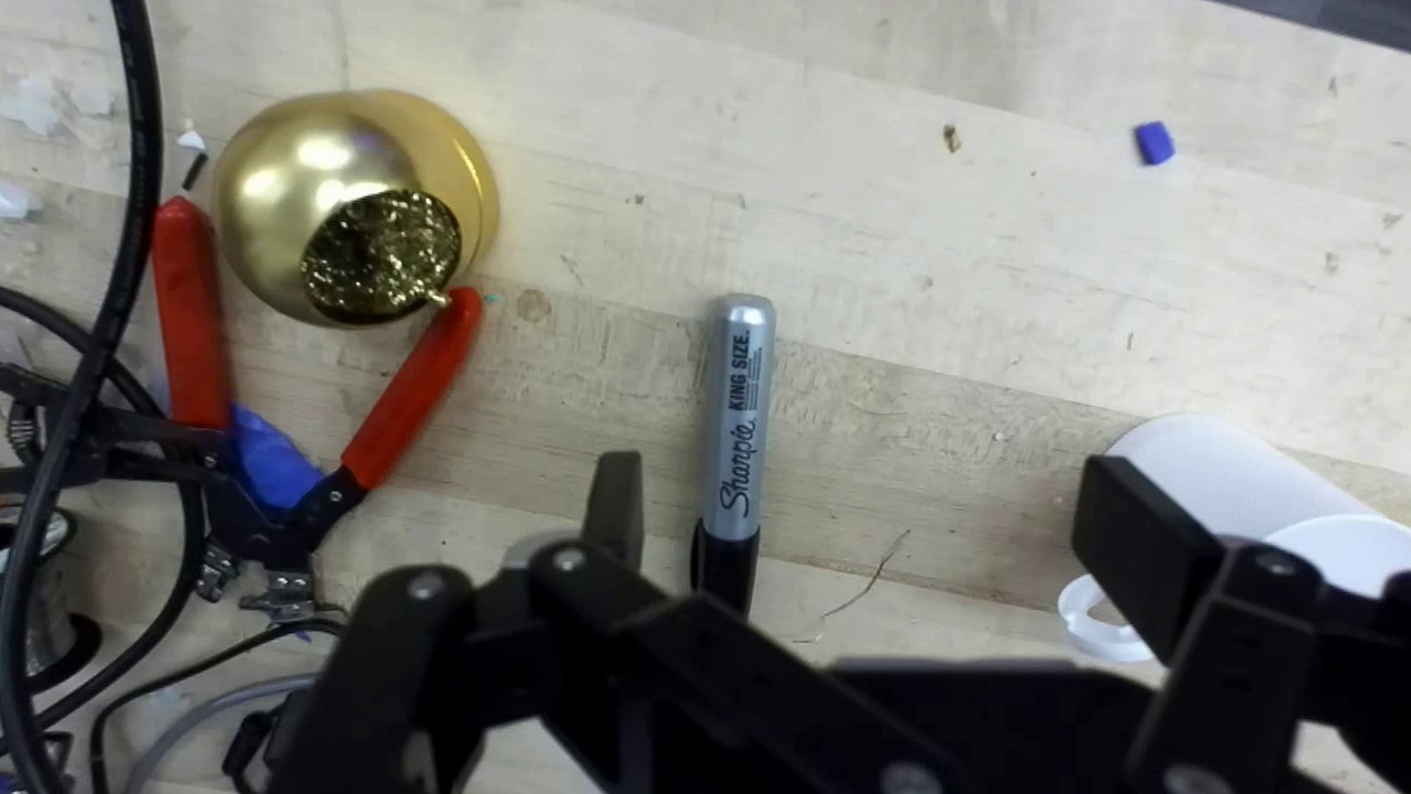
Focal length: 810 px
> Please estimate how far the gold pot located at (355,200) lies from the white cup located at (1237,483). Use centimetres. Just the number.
27.2
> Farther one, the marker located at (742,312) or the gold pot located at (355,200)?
marker
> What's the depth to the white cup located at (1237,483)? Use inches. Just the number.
10.0
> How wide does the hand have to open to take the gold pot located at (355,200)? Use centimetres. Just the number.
8.0
